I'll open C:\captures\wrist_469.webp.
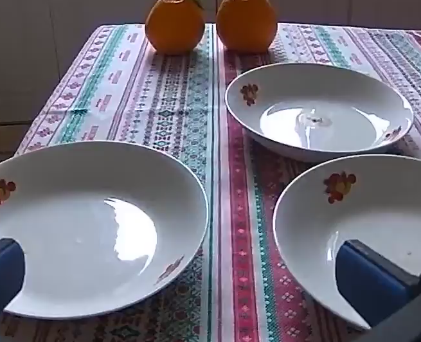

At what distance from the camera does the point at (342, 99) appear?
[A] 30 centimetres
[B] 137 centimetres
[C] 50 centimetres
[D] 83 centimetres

[C] 50 centimetres

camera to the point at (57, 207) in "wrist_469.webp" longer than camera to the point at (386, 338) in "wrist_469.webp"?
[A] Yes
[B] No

[A] Yes

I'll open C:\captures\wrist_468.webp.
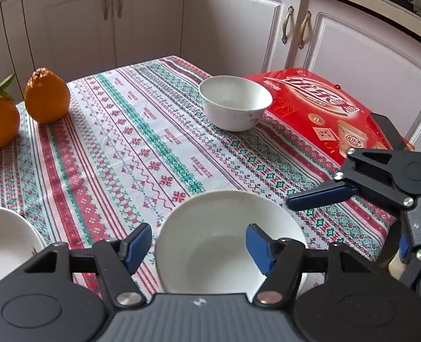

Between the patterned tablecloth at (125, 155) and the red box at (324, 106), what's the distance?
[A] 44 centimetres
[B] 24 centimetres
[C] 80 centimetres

[A] 44 centimetres

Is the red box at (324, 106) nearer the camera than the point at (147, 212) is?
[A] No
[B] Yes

[A] No

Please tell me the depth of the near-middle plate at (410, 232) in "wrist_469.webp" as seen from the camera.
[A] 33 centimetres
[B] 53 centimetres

[A] 33 centimetres

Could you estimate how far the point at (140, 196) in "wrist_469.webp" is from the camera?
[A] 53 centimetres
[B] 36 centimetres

[B] 36 centimetres

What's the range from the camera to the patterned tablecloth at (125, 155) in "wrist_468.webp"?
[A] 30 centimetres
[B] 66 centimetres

[A] 30 centimetres

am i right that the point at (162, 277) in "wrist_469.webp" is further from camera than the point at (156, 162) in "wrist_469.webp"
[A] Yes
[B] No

[B] No

